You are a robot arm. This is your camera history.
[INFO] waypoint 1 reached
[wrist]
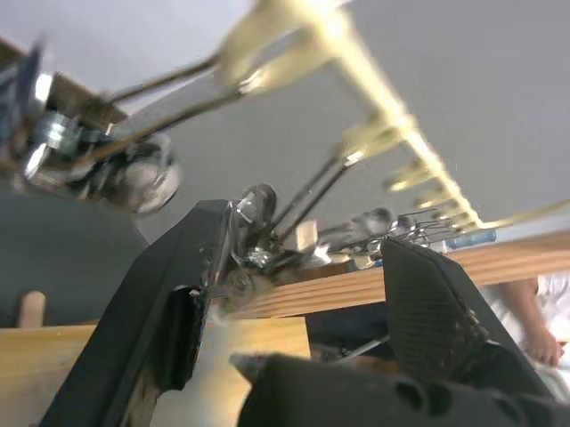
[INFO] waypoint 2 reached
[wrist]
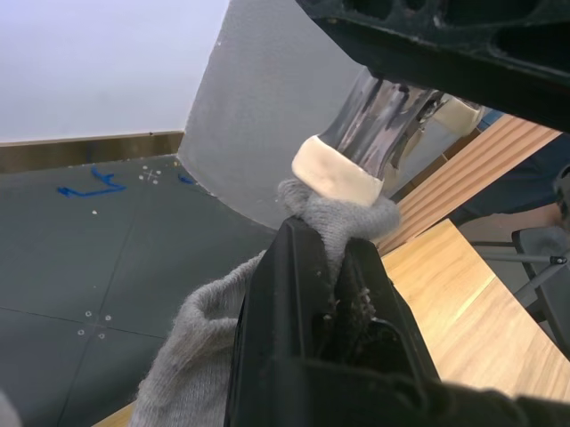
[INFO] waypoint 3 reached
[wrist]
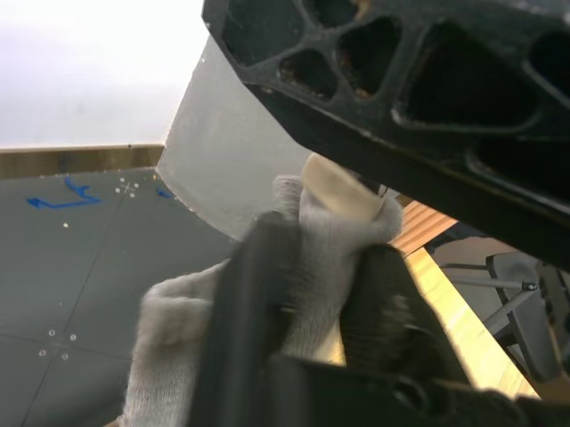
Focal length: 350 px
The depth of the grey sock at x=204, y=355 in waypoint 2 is 0.08 meters.
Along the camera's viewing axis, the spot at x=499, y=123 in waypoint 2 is 0.34 meters out.
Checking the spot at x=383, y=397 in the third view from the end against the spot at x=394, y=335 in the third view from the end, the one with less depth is the spot at x=383, y=397 in the third view from the end.
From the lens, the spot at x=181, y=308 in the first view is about 0.07 meters away.
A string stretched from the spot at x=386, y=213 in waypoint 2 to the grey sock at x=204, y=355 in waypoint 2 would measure 0.06 meters.
